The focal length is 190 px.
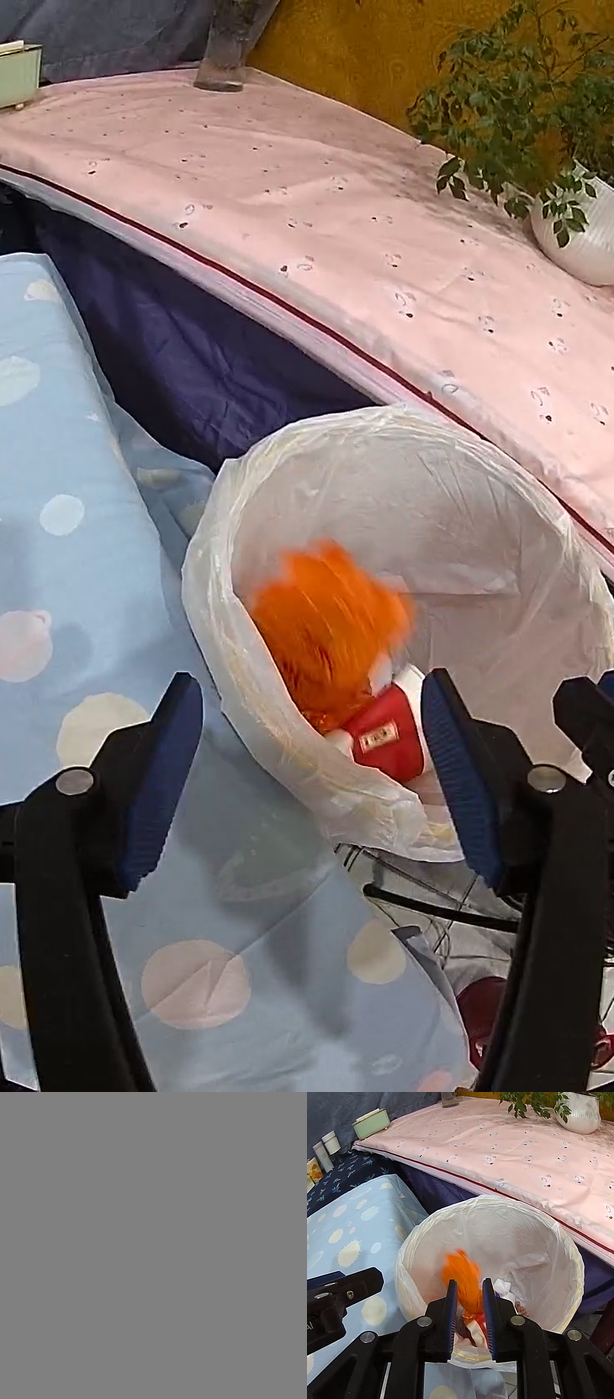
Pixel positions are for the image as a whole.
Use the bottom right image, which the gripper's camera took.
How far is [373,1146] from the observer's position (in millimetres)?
628

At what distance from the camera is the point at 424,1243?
29.4cm

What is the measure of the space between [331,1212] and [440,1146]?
362 mm

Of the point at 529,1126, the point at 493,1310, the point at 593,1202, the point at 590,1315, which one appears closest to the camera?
the point at 493,1310

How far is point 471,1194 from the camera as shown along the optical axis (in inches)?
14.32

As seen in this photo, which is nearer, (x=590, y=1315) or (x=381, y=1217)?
(x=381, y=1217)

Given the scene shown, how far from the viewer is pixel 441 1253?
1.083 feet

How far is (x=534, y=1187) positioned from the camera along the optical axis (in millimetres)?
281

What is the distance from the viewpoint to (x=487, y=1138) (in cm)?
44.0

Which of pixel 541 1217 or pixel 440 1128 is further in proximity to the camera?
pixel 440 1128

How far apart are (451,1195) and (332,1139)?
30.44 inches

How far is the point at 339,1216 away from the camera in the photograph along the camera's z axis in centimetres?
41.7

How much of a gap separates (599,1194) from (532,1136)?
26.9 cm

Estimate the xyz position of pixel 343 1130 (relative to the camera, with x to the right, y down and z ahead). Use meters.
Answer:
(-0.674, -0.640, 0.752)

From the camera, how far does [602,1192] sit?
0.823 ft

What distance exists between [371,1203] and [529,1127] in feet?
1.639

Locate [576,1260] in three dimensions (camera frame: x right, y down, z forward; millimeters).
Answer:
(152, 21, 212)
